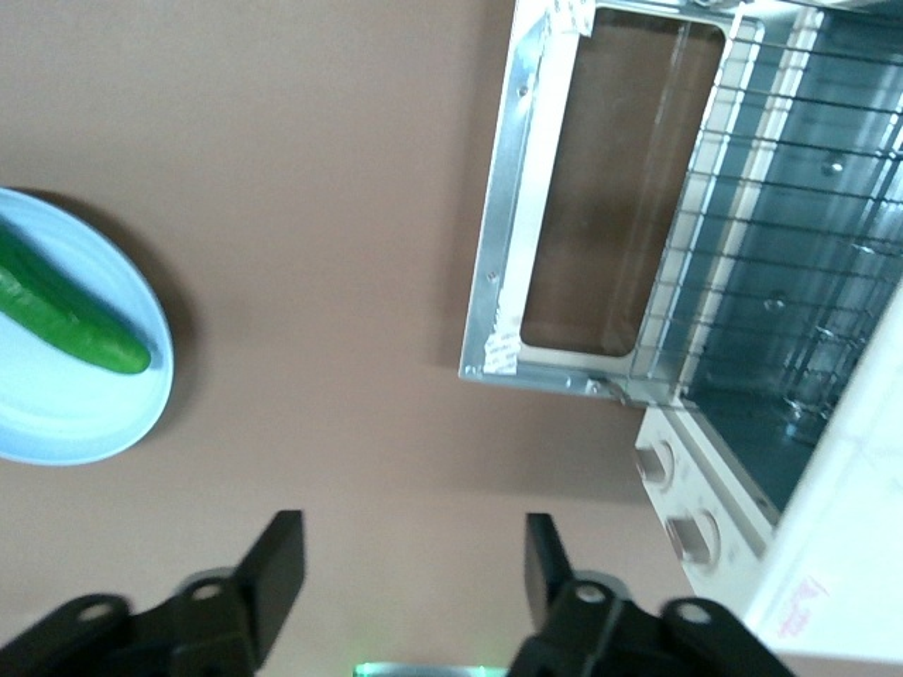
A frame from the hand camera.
The picture puts the plate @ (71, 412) at a depth of 44.8 centimetres.
The left/right gap between the gripper fingers and the plate measures 31.4 centimetres to the left.
